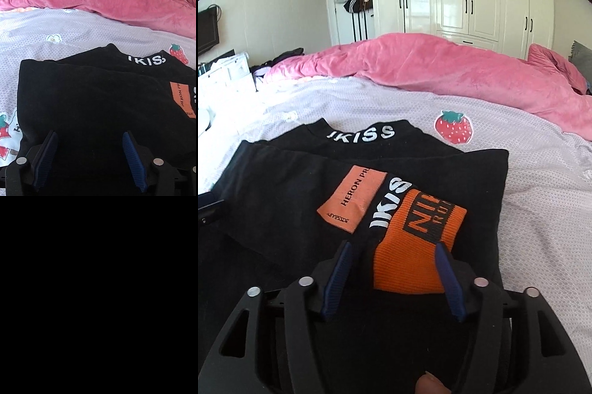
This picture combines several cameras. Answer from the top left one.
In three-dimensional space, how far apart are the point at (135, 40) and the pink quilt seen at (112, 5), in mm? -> Approximately 188mm.
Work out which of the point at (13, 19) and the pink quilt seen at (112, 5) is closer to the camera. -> The point at (13, 19) is closest.
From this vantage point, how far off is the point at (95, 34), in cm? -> Roughly 30.8cm from the viewpoint.
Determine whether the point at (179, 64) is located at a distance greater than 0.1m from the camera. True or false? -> True.
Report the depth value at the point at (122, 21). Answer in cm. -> It's about 39.7cm away.
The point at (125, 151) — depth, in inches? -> About 4.5in from the camera.
